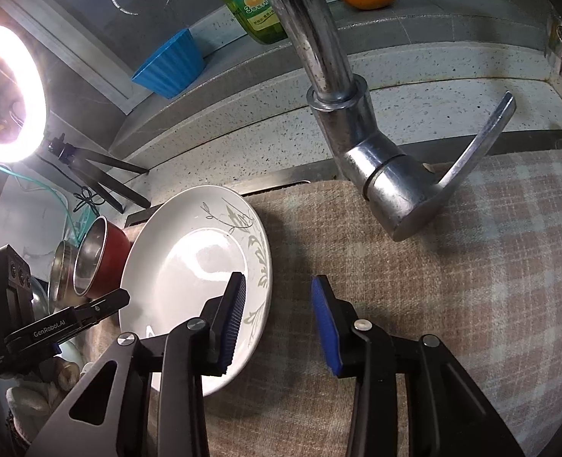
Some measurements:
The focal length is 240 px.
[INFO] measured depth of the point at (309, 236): 16.4 centimetres
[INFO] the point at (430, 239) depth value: 12.6 centimetres
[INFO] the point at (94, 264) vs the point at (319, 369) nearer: the point at (319, 369)
